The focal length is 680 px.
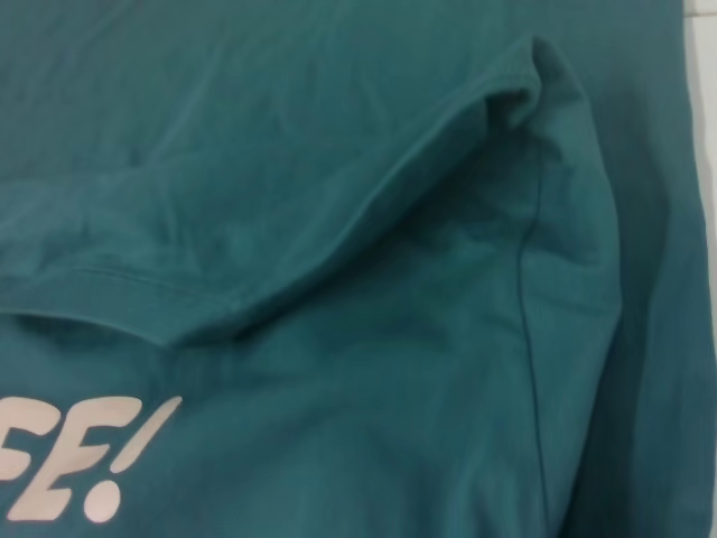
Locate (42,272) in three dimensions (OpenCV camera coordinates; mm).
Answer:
(-153, 1, 325)

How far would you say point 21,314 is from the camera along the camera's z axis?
310 millimetres

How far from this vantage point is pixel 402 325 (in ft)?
0.846

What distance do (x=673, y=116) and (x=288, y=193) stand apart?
160 mm

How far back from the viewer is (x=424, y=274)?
0.265 metres

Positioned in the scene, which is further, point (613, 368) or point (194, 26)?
point (194, 26)

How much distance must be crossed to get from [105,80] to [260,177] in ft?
0.456

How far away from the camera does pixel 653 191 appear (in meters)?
0.252

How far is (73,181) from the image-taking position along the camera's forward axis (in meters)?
0.352

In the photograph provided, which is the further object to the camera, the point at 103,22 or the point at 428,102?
the point at 103,22

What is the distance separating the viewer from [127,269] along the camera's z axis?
1.013 feet

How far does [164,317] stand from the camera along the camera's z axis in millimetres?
284

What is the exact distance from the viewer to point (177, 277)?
0.973 feet

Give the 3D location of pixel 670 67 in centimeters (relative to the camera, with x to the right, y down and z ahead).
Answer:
(12.3, -8.2, 27.6)

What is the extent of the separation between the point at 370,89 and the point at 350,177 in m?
0.055

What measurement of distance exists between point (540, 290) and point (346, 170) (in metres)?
0.102

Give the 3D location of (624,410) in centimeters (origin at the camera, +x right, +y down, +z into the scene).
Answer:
(8.4, 4.5, 22.2)

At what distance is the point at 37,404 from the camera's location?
287 millimetres

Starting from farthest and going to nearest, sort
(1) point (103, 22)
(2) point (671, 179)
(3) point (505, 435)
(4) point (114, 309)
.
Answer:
1. (1) point (103, 22)
2. (4) point (114, 309)
3. (2) point (671, 179)
4. (3) point (505, 435)

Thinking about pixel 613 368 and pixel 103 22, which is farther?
pixel 103 22

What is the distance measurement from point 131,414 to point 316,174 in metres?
0.127

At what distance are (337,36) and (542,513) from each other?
9.79 inches

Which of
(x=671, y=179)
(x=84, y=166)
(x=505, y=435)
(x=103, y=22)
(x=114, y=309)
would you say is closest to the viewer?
(x=505, y=435)
